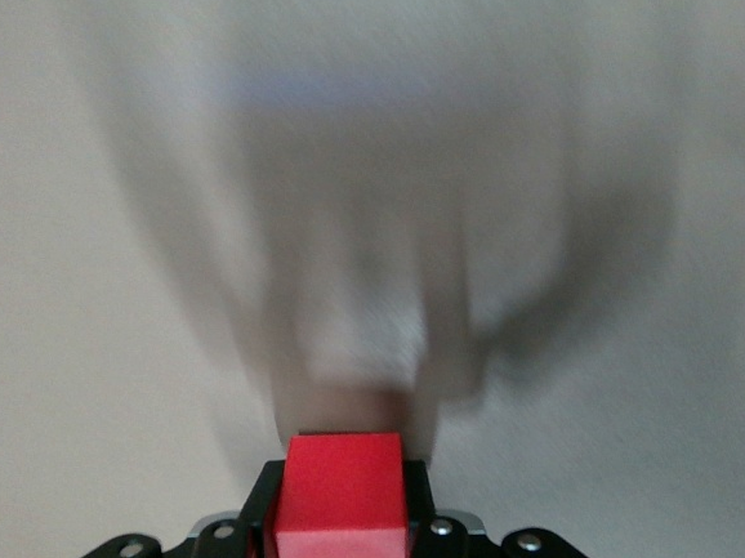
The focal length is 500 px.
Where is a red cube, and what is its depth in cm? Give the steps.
Location: (344, 534)
Edges: (274, 521), (408, 516)
Span in the image = sqrt((408 - 274)**2 + (521 - 516)**2) = 134 px
Physical span ~ 3.5 cm
Depth = focal length * physical span / span in the image = 500 * 3.5 / 134 = 13.1 cm
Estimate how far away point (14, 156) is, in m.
0.131
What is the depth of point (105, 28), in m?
0.114
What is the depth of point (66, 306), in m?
0.152
